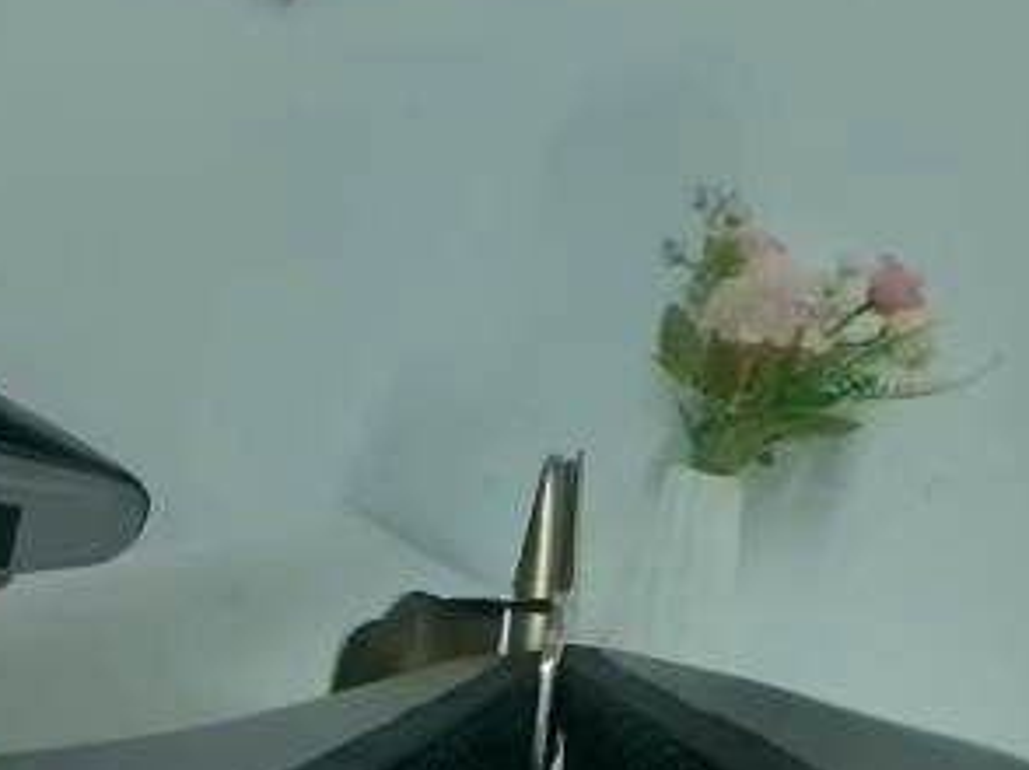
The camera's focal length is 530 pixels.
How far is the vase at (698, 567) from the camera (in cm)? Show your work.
Physical size ≈ 6.5 cm
Endpoints: (635, 554), (737, 576)
Apparent size = √((737 - 635)² + (576 - 554)²) = 104 px
Depth = focal length · physical size / apparent size = 530 · 6.5 / 104 = 33.1 cm
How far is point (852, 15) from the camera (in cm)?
35.7
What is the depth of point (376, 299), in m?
0.65
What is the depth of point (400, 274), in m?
0.62
